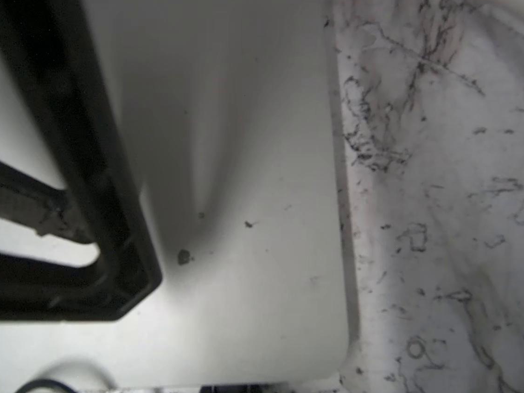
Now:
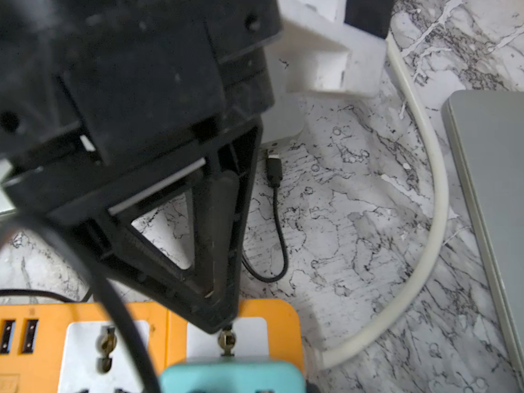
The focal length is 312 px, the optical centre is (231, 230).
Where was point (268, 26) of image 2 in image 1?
moved
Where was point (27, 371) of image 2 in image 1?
out of view
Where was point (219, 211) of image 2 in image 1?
moved
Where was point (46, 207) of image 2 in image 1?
moved
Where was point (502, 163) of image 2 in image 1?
out of view
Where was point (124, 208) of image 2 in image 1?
moved
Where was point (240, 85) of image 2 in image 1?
moved
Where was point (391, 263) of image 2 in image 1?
out of view
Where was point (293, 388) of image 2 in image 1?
moved
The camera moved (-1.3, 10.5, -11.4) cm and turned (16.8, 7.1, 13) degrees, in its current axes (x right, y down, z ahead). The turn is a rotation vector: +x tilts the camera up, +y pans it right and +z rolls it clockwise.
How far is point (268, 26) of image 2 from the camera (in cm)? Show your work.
Same point in image 1: it moved, so can't triangulate
Depth ≈ 6.6 cm
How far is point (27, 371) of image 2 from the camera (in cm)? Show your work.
Same point in image 1: out of view, so can't triangulate
Depth ≈ 12.5 cm
